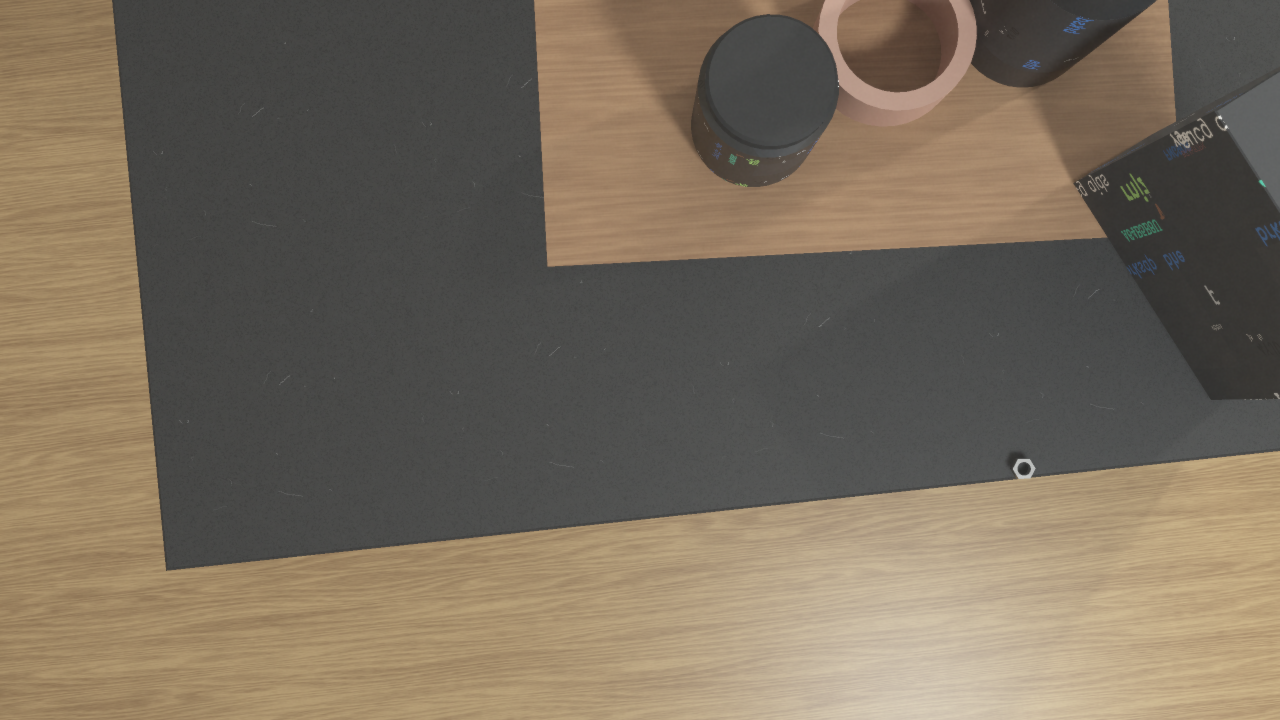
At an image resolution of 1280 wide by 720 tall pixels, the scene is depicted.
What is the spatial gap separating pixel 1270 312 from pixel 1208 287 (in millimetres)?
57

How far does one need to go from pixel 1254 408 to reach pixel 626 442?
41.1 centimetres

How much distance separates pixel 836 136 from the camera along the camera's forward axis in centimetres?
88.5

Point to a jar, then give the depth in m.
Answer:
[763,99], 0.754 m

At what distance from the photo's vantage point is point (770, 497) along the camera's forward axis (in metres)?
0.877

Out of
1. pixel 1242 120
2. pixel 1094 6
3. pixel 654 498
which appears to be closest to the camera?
pixel 1242 120

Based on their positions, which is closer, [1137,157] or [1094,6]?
[1094,6]

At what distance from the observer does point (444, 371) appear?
880mm

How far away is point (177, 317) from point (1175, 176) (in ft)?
2.031

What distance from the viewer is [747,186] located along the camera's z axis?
0.876m

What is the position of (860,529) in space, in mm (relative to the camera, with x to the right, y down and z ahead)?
(290, 223, 1766)

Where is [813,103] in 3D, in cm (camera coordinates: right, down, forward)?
(9.7, -14.4, 75.4)

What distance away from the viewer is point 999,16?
0.800m

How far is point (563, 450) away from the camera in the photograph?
0.878 m

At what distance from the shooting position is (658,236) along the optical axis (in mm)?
882

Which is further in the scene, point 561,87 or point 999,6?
point 561,87

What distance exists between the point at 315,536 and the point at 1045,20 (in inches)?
21.59

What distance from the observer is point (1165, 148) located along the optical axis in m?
0.736
